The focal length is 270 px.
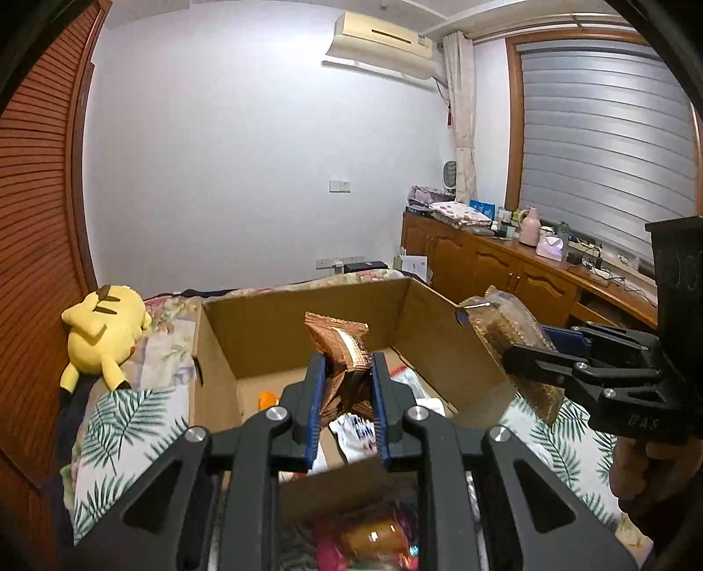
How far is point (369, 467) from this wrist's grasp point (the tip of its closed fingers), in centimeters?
8.3

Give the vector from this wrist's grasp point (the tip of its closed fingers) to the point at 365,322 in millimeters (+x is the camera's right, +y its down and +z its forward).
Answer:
(23, 11, 273)

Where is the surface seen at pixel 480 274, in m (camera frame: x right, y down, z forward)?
(0.823, -0.110, 1.569)

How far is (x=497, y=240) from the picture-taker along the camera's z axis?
4.893 feet

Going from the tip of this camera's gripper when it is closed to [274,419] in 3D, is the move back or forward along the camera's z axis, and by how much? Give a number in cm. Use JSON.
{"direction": "back", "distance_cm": 5.5}

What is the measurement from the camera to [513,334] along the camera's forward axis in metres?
0.137

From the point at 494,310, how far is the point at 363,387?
0.304 ft

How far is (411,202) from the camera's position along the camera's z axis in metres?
2.168

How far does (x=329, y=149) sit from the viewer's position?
5.832 ft

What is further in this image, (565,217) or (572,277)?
(565,217)

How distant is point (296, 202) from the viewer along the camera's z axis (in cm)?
185.8

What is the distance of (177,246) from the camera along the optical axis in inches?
62.88

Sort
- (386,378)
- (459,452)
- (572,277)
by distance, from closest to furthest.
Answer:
(459,452)
(386,378)
(572,277)

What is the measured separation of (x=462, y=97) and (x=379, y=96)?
2.187ft

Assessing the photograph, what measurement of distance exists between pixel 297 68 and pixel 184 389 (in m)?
2.038

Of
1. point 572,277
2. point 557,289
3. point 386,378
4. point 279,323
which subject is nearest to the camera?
point 386,378

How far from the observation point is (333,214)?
2.018 meters

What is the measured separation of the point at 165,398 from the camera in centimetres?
28.8

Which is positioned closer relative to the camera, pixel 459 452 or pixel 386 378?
pixel 459 452

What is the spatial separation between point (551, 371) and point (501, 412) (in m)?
0.174

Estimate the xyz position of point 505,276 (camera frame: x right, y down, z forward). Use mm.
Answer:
(903, -91, 1383)

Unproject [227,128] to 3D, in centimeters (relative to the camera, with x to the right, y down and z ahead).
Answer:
(-81.1, -107.8, 141.8)

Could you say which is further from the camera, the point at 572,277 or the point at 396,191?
the point at 396,191

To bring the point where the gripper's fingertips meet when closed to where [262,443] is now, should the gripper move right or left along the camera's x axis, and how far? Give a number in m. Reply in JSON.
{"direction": "left", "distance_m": 0.025}

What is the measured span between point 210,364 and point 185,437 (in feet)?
0.681

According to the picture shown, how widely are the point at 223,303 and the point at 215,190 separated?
64.04 inches

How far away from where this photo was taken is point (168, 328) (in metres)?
0.849
